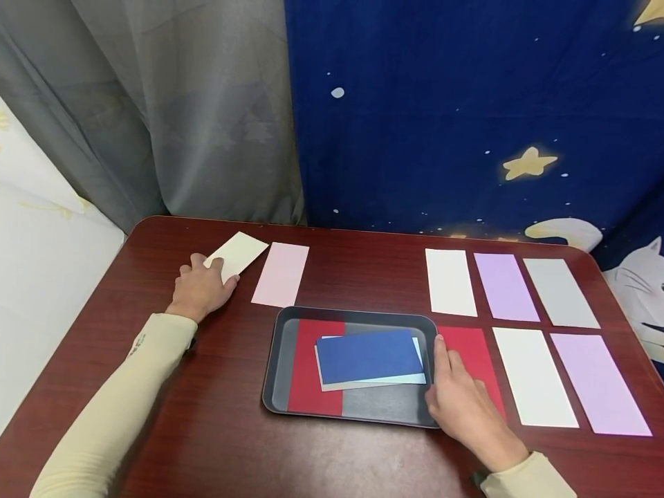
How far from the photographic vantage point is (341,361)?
53.9 cm

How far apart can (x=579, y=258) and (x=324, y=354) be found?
1.837 feet

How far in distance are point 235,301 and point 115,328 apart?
20.9 centimetres

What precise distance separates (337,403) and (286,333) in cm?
14.6

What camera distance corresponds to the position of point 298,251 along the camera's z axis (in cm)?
68.5

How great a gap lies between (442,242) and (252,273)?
1.333 feet

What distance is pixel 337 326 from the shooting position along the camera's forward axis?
0.579 m

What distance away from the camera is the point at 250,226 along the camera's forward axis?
0.720 meters

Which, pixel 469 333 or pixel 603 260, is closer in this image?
pixel 469 333

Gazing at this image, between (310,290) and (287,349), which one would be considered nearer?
(287,349)

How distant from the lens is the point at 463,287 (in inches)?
25.36

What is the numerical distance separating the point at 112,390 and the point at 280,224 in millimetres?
462

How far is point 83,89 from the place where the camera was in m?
0.564

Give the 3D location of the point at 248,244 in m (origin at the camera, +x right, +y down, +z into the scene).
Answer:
(-0.174, -0.010, 0.664)

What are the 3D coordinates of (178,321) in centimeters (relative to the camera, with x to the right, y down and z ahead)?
(-21.9, 11.4, 45.3)

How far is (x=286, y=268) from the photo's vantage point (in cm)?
65.5

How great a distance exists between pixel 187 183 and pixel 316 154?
281 millimetres

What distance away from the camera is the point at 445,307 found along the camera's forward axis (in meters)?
0.611

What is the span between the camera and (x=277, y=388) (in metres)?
0.504

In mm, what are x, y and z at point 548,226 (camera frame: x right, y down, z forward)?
(431, -50, 687)

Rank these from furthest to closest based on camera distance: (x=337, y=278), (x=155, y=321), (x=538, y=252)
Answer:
(x=538, y=252), (x=337, y=278), (x=155, y=321)

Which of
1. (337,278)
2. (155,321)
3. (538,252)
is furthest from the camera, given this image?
(538,252)

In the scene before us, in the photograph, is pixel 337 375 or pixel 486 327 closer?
pixel 337 375
